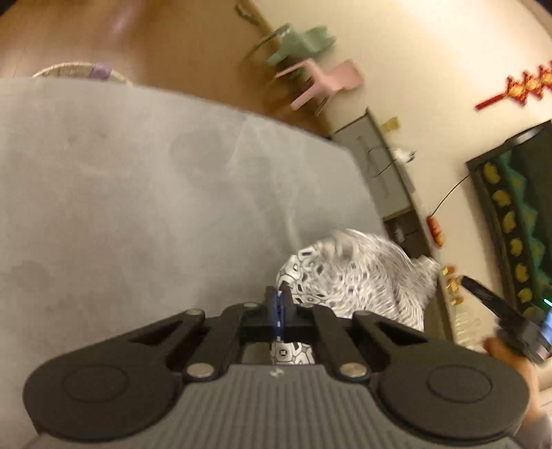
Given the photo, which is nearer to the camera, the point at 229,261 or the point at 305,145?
the point at 229,261

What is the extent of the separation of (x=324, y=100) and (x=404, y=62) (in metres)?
0.78

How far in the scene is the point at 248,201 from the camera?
0.21 metres

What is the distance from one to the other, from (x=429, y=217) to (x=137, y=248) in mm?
1803

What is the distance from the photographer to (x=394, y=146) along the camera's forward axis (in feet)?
5.49

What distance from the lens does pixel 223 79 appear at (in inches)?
48.12

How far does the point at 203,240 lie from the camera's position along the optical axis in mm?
162

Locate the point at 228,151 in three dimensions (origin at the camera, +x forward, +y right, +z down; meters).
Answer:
(0.211, -0.043, -0.071)

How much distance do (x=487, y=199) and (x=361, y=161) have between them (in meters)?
0.92

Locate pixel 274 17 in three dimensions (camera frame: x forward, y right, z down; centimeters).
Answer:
(219.4, -4.0, -252.8)

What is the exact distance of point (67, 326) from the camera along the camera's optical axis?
0.267 ft

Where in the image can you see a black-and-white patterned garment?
(362, 273)

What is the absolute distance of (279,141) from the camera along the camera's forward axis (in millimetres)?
287

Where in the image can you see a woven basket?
(79, 70)

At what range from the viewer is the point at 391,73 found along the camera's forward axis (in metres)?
1.63

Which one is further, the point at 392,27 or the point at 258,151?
the point at 392,27

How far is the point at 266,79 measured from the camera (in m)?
1.64

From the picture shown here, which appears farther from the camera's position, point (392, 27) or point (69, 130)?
point (392, 27)

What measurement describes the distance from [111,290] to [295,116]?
1.83 meters
